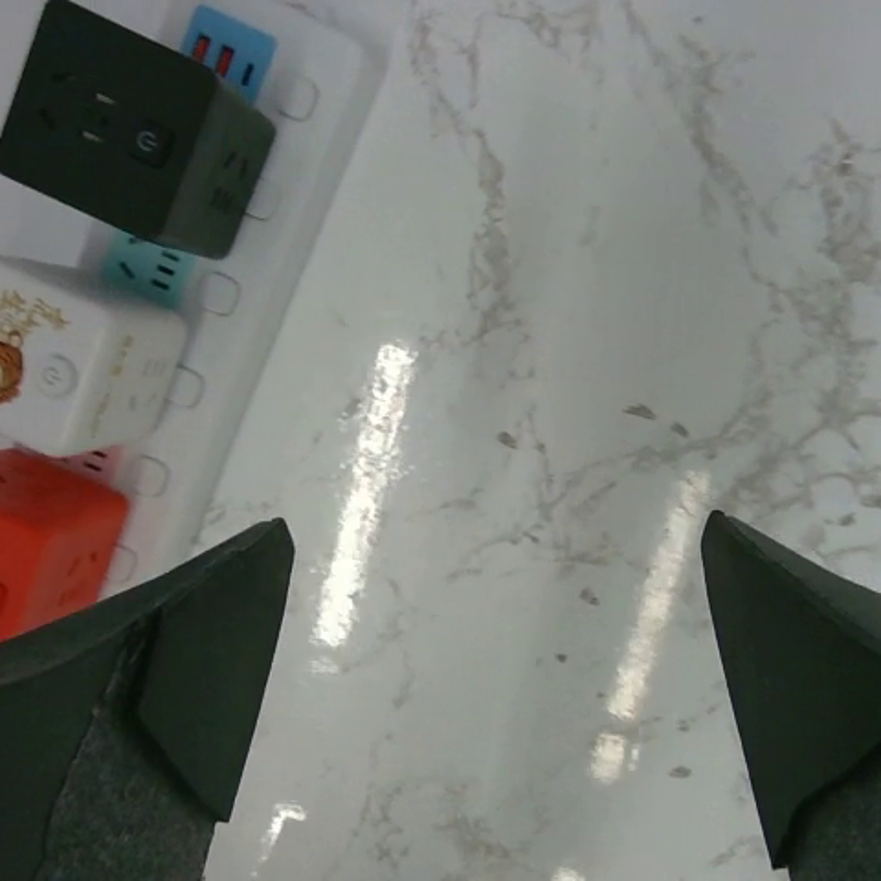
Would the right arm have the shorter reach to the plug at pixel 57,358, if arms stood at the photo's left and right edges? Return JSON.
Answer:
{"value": "no"}
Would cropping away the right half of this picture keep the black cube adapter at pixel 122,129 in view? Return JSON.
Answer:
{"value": "yes"}
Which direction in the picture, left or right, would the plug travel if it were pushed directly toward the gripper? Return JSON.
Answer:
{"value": "right"}
